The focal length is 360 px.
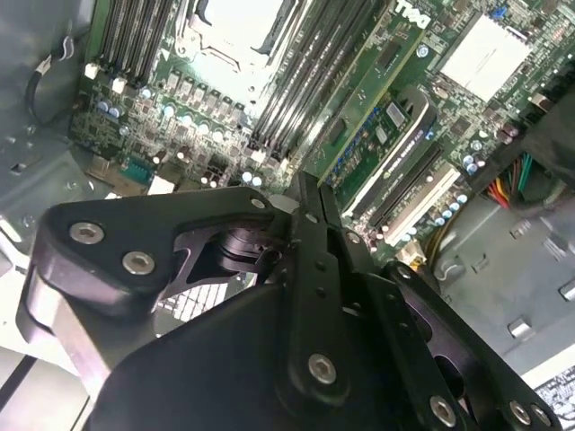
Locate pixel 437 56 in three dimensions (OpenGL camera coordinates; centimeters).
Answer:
(10.7, 11.0, -24.9)

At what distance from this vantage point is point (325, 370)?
0.066 meters

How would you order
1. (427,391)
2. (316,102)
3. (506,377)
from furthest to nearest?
(316,102) → (506,377) → (427,391)

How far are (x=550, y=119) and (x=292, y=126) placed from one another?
17.8cm

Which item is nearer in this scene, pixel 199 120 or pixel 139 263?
pixel 139 263

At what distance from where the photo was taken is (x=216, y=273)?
0.359 feet

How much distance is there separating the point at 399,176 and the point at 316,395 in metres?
0.265

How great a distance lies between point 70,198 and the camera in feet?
0.806

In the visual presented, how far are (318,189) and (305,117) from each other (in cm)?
13.4

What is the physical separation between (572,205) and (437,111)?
4.36 inches

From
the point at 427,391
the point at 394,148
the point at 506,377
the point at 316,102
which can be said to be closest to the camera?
the point at 427,391

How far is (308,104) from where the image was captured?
0.270 meters

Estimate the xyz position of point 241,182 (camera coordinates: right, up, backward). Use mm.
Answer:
(-39, 26, -311)

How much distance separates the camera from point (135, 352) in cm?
6.0

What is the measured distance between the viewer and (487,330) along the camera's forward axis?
24.2cm

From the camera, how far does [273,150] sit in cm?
28.5

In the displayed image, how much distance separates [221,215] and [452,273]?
25.0 cm

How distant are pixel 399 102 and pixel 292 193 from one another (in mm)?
122

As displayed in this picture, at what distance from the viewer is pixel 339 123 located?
18.4 centimetres

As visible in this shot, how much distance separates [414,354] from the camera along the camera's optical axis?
0.079 m

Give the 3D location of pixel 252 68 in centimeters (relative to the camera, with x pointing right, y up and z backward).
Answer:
(-2.5, 10.4, -25.5)

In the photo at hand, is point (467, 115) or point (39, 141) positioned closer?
point (39, 141)

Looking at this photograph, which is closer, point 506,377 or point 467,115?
point 506,377
